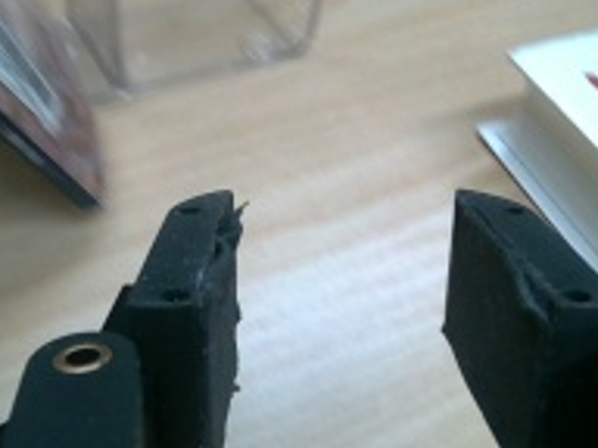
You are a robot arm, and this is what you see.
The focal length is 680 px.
> What's the depth of the point at <250, 269> in this frame?
A: 0.312 m
B: 0.199 m
B: 0.199 m
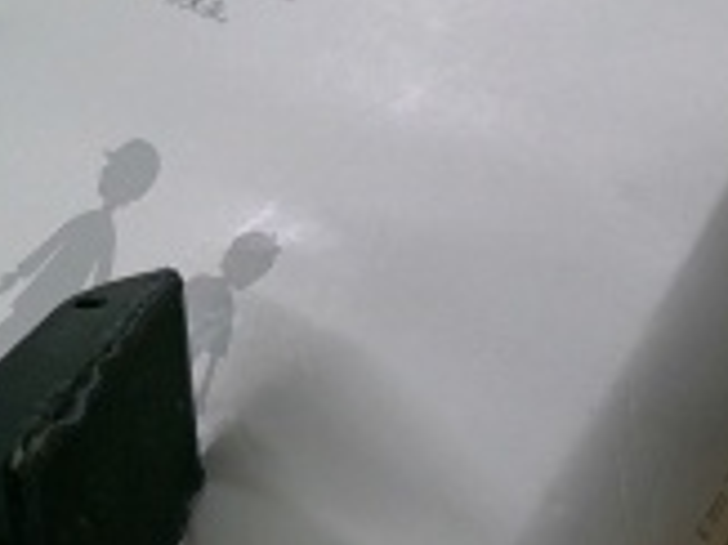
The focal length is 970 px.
> What's the depth of the point at <87, 29> in this frame?
A: 1.077 m
B: 0.274 m
C: 0.138 m
D: 0.544 m
C: 0.138 m
